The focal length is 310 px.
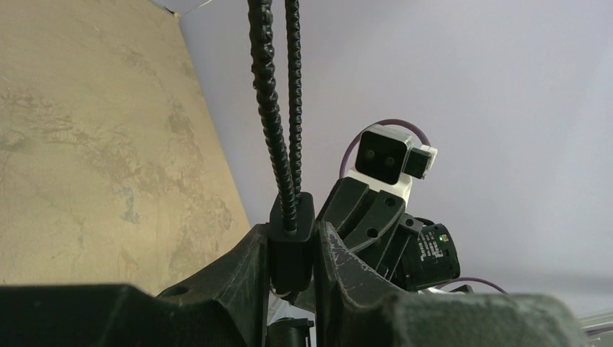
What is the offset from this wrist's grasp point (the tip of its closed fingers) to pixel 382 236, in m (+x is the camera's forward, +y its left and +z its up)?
(0.075, -0.059, -0.018)

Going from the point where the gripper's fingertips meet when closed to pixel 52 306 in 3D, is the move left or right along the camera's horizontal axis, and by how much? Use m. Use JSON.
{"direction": "left", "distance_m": 0.019}

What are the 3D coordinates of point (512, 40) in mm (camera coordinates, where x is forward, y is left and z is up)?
(658, -430, 290)

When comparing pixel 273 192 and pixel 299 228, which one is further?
pixel 273 192

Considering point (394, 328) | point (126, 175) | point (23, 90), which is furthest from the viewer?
point (126, 175)

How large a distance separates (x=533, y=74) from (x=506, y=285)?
1.551ft

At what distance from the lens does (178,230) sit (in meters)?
0.526

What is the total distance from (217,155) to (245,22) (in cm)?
34.8

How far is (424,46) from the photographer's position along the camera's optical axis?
0.698m

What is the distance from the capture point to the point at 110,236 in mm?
400

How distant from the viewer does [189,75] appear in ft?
2.465

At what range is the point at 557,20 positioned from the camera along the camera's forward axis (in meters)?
0.636

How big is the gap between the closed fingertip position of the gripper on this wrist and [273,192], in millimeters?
662

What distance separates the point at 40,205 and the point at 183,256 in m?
0.229

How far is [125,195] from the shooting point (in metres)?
0.446

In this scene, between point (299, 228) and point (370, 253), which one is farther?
point (370, 253)

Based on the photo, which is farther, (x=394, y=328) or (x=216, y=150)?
(x=216, y=150)

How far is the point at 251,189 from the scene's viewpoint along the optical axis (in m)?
0.810

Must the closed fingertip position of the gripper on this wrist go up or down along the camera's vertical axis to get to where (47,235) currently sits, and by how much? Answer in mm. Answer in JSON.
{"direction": "down", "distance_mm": 38}

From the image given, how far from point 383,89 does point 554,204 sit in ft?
1.479

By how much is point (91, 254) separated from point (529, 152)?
2.662 ft

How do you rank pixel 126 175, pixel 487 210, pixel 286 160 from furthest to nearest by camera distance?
1. pixel 487 210
2. pixel 126 175
3. pixel 286 160

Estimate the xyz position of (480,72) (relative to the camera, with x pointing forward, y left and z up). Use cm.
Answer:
(67.7, -37.2, 22.8)

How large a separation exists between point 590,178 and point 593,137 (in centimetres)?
8.5

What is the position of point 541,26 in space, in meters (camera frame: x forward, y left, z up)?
(0.643, -0.483, 0.314)

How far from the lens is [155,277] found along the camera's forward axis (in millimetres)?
449

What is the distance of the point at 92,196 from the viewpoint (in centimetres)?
39.5
